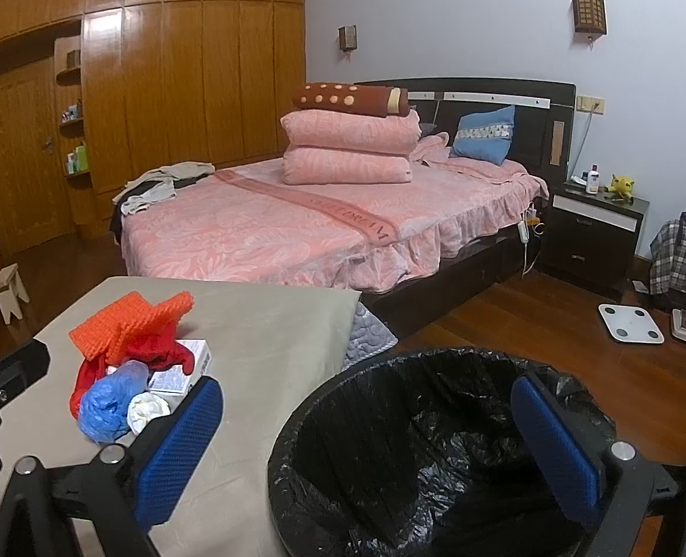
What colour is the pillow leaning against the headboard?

Blue

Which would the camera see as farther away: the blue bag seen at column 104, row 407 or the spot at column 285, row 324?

The spot at column 285, row 324.

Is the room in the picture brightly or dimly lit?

Somewhat dim indoor light

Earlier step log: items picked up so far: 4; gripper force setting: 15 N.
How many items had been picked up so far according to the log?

4 items

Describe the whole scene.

A bedroom with a wooden floor holds a large bed with patterned covers and a stack of folded bedding, next to a dark nightstand and a wall of wooden cupboards. In the foreground, a small pile of cloths and crumpled items sits on a beige surface beside an open container with a plastic liner. Parts of a gripper show at the edges of the view.

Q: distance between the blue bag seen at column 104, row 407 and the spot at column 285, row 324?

Approximately 29.9 cm.

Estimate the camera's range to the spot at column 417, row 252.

Approximately 118.9 cm.

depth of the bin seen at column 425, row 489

Approximately 40.4 cm.

